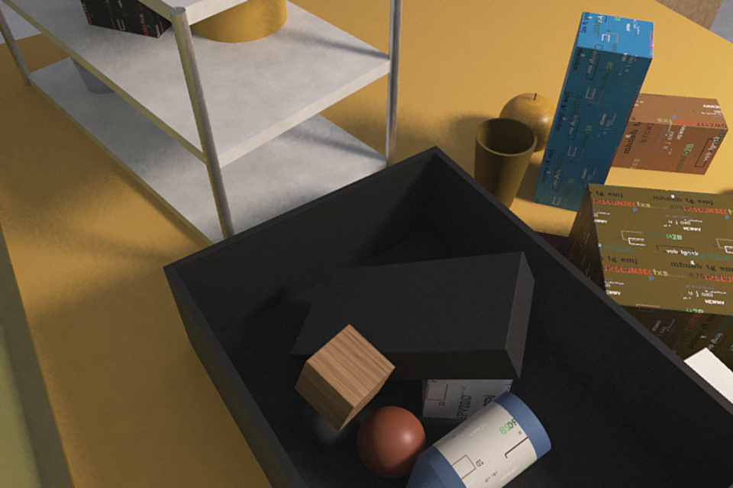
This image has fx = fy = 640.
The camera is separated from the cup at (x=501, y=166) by seventy-one centimetres.
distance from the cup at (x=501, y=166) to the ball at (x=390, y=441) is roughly thirty-four centimetres
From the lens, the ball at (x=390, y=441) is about fifty-one centimetres away.
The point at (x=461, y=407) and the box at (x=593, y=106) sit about thirty-four centimetres from each other.
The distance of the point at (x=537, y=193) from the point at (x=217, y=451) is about forty-six centimetres.
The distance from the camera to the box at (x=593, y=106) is sixty-six centimetres.
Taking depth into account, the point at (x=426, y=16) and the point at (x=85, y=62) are fifty-nine centimetres apart.
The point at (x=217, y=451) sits fifty-seven centimetres from the camera.
